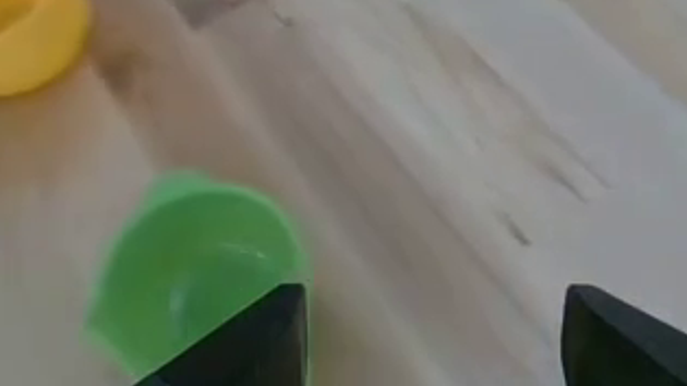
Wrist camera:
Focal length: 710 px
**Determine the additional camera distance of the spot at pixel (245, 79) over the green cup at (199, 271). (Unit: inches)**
Looks like 2.0 in.

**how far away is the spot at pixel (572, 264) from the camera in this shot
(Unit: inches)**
The spot at pixel (572, 264) sits about 9.3 in away.

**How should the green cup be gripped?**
Gently, by its rim.

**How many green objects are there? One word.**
One

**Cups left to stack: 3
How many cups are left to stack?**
3 cups

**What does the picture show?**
A robot gripper is above a pale wooden surface with colored plastic items on it.

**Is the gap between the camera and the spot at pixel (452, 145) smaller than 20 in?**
Yes

